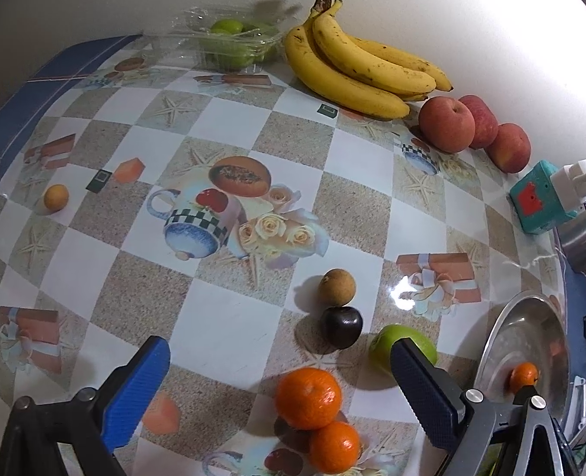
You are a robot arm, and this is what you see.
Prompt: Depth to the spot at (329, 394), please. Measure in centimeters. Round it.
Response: That's 13 centimeters.

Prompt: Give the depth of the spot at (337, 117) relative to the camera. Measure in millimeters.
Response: I'd estimate 271 millimeters.

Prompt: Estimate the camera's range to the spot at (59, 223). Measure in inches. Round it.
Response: Approximately 7 inches.

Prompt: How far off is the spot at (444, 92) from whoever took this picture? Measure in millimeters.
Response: Estimated at 322 millimeters.

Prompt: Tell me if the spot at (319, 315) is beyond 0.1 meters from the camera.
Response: yes

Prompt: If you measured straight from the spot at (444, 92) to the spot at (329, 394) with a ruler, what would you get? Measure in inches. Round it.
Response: Straight line: 17 inches.

